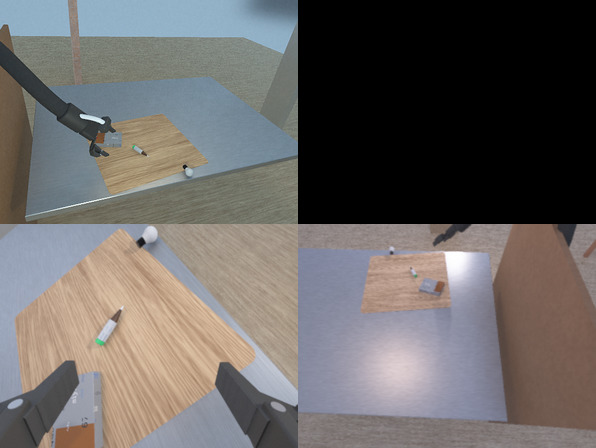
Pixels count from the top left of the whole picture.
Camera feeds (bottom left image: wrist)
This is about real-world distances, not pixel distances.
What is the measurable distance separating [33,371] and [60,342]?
8.9 cm

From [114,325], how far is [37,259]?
456 millimetres

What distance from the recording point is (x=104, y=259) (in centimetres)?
35.0

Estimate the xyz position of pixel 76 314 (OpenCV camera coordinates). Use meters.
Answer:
(-0.168, -0.051, 0.324)

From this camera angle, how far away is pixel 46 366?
0.306 m

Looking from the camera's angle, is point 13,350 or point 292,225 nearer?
point 13,350

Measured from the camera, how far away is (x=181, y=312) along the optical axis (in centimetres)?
24.1

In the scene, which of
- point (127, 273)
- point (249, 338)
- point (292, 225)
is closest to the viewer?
point (249, 338)

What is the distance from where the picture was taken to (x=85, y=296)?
1.091 feet

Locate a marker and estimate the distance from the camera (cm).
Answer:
(108,328), 26.2 cm

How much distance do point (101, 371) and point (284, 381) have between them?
26.2 cm

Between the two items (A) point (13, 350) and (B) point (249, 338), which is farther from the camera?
(A) point (13, 350)

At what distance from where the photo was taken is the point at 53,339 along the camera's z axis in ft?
1.063

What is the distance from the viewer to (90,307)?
31.6cm

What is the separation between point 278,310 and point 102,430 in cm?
104.0

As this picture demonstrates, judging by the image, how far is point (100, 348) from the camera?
274 millimetres

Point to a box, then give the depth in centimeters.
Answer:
[80, 419], 22.1 centimeters

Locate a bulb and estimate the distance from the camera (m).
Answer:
(147, 236), 0.292 m

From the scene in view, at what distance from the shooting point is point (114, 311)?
29.0cm

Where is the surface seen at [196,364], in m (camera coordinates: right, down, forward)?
(0.070, 0.041, 0.209)
